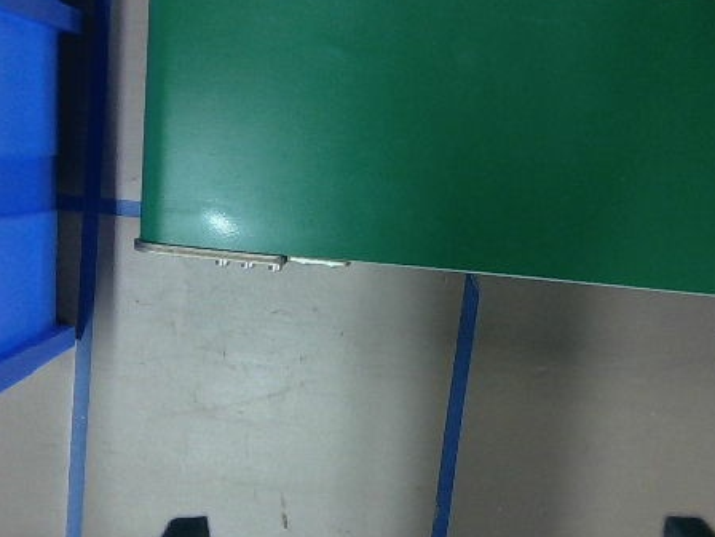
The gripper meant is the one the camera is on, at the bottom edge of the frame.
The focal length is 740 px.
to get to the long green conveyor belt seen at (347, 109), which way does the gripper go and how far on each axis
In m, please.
0.034 to the left / 0.112 up / 0.234 forward
